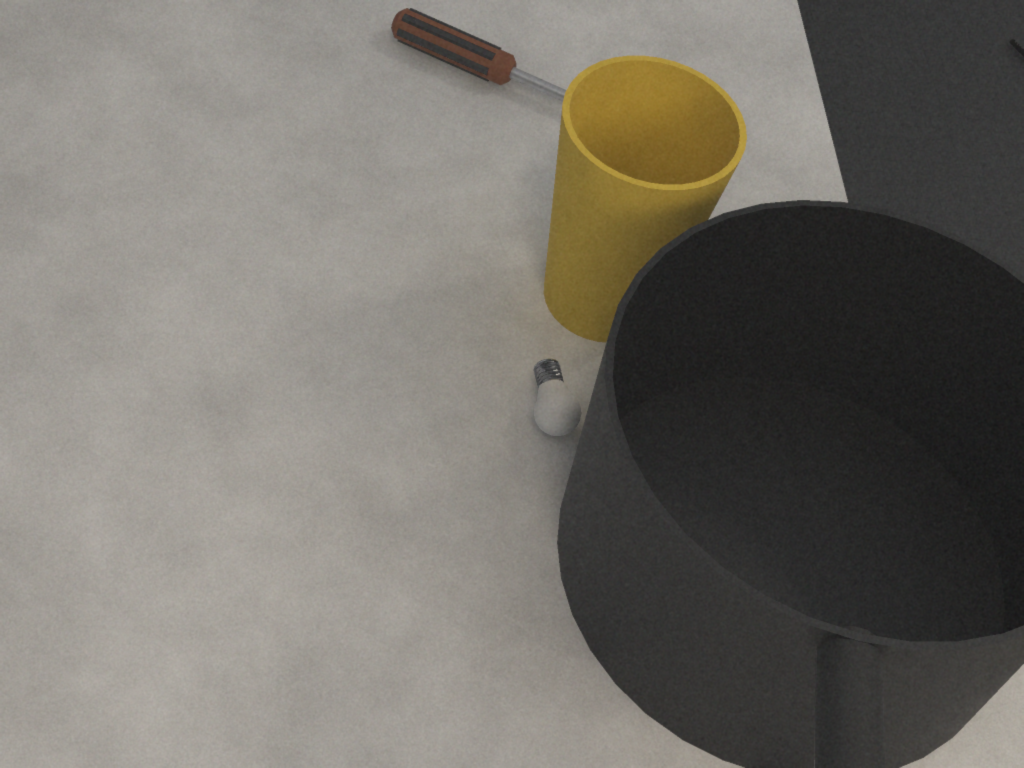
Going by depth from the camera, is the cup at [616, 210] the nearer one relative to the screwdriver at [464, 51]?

yes

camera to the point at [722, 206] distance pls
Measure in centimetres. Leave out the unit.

81.1

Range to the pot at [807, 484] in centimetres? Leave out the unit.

71.3

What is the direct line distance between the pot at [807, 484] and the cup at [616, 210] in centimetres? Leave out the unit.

14.9

